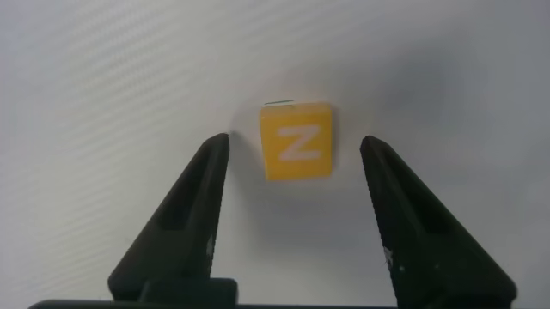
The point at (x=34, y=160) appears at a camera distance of 13.2 cm.
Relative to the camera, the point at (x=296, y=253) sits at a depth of 15.9 cm.
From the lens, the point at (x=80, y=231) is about 15.0 cm away.
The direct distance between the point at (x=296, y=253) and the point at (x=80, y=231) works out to 11.9 cm.
